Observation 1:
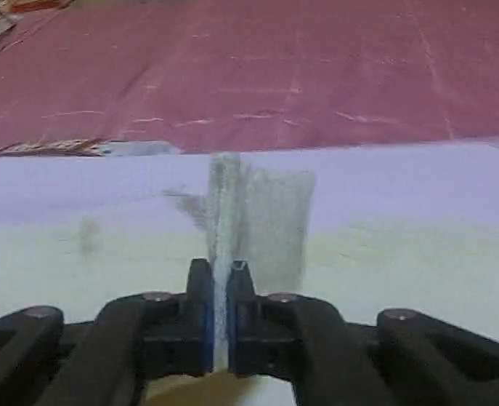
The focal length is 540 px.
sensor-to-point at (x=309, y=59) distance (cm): 113
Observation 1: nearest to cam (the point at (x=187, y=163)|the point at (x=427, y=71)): point at (x=187, y=163)
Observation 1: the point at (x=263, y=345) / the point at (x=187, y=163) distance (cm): 28
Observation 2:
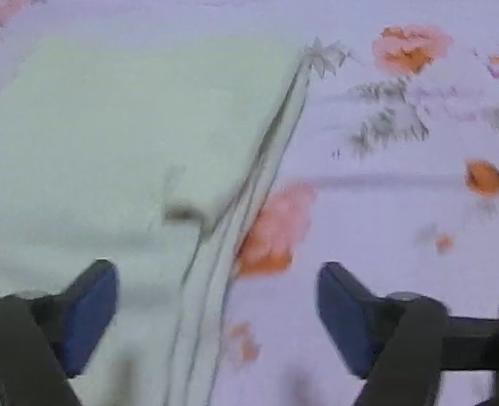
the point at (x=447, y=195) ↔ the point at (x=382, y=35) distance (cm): 15
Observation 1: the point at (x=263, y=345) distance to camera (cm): 9
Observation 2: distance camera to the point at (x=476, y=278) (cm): 21
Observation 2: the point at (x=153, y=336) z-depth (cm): 19
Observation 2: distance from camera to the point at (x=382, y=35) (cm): 35
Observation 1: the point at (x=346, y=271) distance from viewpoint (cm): 26
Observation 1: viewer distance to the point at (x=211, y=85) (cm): 106
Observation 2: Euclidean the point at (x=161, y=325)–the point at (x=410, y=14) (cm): 29
